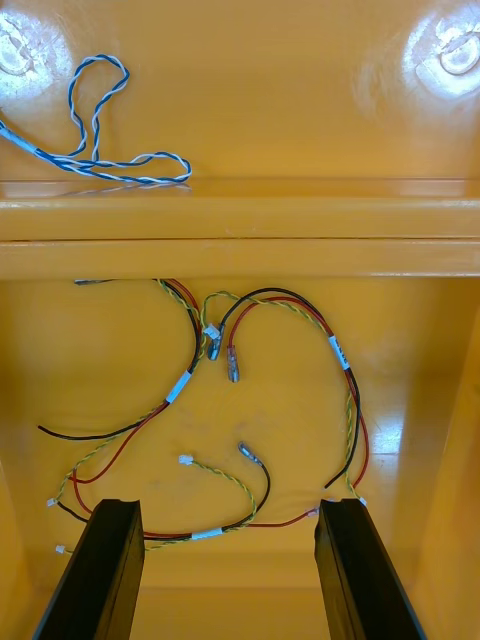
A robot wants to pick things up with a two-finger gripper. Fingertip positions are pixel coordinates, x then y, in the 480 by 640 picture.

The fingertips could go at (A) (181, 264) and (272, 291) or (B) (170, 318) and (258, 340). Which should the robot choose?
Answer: B

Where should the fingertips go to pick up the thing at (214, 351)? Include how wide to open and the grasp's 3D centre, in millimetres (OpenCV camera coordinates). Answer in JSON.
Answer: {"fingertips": [[166, 355], [258, 308]], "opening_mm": 61, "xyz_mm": [-11, 7, 227]}

